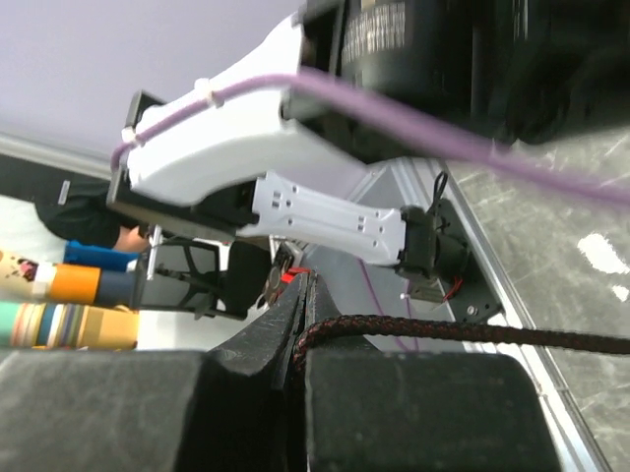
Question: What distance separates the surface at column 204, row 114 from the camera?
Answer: The depth is 22.1 cm.

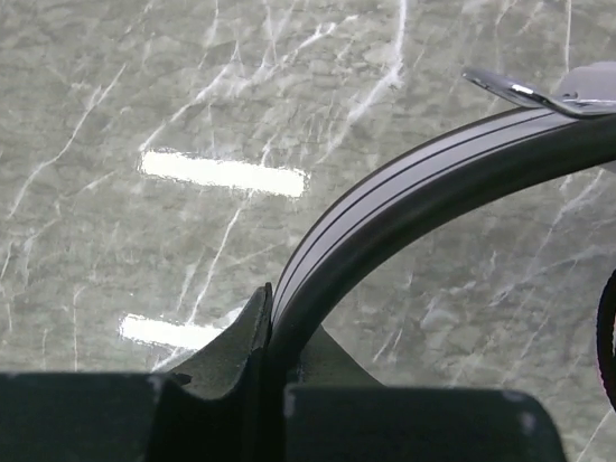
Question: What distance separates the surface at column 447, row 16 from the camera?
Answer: The depth is 29.1 cm.

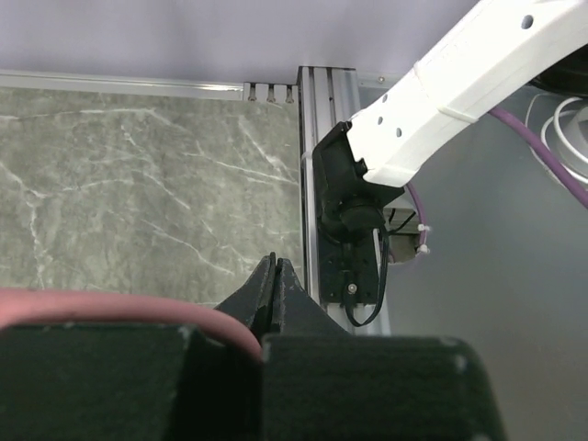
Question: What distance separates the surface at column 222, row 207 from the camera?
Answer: The depth is 45.5 cm.

